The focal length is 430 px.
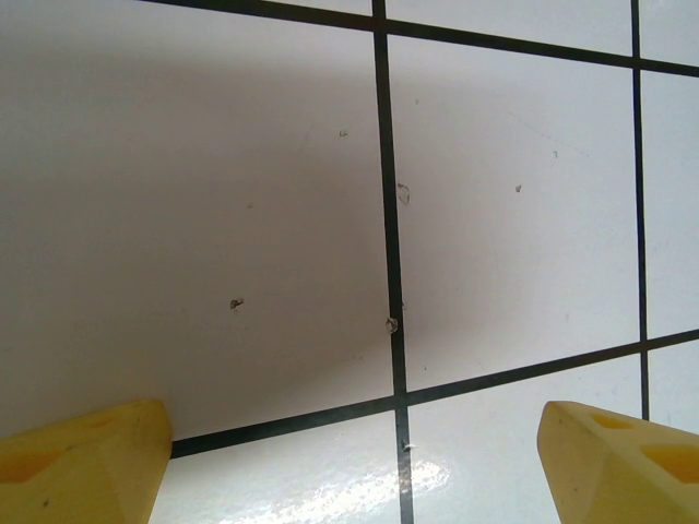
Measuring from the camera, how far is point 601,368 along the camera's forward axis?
0.478 feet

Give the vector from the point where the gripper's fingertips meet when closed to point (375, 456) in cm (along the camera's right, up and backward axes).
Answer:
(0.6, -1.7, -2.0)

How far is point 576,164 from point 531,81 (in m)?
0.031

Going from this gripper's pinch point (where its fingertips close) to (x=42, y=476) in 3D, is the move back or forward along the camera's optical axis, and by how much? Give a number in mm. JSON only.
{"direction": "back", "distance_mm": 30}

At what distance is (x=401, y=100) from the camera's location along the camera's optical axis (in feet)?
0.376

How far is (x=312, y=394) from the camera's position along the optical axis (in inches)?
4.22

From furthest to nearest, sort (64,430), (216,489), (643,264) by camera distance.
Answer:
(643,264) > (216,489) > (64,430)

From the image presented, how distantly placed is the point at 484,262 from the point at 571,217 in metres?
0.038

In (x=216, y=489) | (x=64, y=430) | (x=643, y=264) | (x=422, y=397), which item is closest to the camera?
(x=64, y=430)

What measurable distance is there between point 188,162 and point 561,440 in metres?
0.098

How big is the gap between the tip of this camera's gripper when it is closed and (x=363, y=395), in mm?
19

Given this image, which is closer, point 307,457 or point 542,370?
point 307,457

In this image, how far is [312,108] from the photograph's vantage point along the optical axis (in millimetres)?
106

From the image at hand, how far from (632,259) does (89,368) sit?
16.7 cm

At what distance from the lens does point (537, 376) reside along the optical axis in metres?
0.135

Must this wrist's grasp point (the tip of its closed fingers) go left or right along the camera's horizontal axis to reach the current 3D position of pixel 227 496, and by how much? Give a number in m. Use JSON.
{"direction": "left", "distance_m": 0.029}

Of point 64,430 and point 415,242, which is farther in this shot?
point 415,242

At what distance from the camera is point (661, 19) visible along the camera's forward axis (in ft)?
0.501

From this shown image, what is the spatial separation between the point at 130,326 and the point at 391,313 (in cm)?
6.3

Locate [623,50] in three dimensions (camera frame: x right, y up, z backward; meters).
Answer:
(0.094, 0.073, -0.146)

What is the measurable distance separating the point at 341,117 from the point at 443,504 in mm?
110

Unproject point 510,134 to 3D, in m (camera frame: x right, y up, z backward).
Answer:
(0.049, 0.039, -0.129)

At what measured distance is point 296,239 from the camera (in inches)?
4.13

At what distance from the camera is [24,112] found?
8.4cm

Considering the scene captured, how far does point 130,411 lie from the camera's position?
0.084m

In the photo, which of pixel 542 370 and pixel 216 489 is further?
pixel 542 370

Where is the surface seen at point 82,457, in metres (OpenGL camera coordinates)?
(-0.042, -0.031, -0.067)
